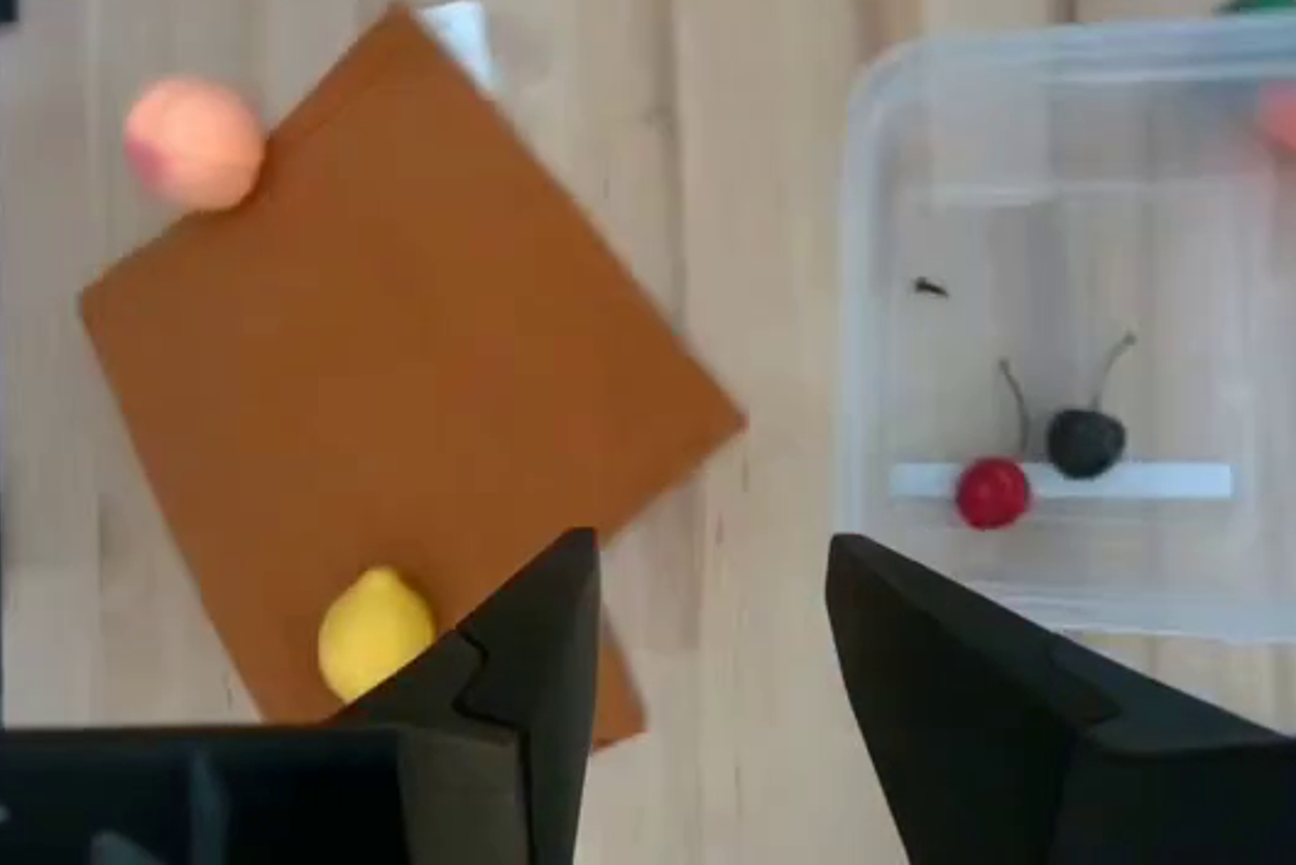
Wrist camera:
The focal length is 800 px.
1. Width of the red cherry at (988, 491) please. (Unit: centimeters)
2.4 cm.
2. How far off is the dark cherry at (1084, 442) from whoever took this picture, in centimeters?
26.4 cm.
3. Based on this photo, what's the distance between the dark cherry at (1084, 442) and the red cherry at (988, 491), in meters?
0.035 m.
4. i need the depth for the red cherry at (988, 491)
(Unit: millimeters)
271 mm.
